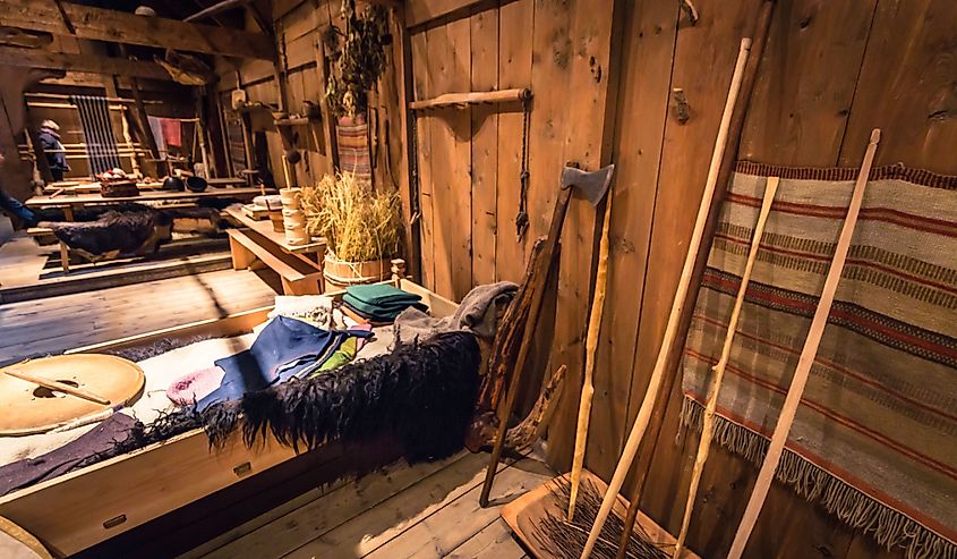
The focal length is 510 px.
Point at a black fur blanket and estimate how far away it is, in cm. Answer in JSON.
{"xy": [351, 406], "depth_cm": 166.2}
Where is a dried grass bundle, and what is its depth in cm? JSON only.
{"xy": [353, 218], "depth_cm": 253.7}
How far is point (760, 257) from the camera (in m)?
1.268
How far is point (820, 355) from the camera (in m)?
1.194
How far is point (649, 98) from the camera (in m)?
1.444
